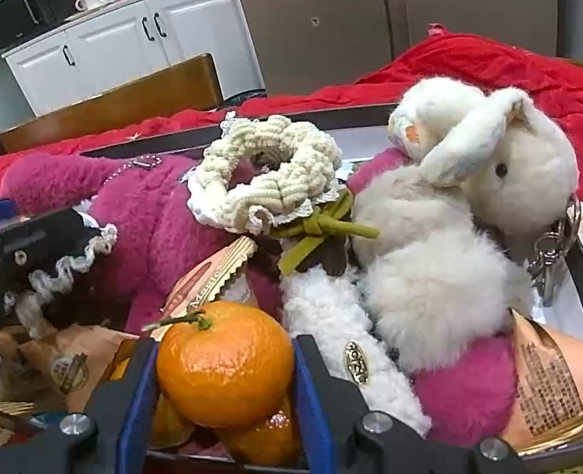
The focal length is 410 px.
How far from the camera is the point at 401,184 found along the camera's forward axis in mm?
149

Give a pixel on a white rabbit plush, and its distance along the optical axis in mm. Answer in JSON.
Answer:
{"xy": [453, 249], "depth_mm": 122}

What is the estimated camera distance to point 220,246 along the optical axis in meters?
0.161

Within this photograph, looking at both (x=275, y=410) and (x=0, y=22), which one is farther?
(x=0, y=22)

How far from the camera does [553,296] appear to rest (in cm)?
15.8

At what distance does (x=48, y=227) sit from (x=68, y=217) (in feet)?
0.033

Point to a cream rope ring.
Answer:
(269, 176)

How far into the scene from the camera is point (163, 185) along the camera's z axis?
7.21 inches

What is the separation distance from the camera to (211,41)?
144.1 cm

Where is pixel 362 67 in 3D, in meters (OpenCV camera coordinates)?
(0.211, -0.470, 1.055)

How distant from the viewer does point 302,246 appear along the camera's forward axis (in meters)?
0.138

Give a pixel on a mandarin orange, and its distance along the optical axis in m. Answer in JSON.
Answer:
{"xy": [220, 363], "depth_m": 0.096}

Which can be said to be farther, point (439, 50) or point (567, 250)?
point (439, 50)

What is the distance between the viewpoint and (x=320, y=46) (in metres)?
1.030

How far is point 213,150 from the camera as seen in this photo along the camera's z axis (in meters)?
0.174

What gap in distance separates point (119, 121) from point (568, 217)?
0.556m

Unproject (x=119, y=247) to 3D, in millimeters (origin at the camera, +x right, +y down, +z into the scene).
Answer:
(-75, 5, 167)

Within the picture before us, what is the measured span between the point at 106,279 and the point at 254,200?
3.32 inches

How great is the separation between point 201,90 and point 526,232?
42.4 centimetres

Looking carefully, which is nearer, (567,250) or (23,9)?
(567,250)
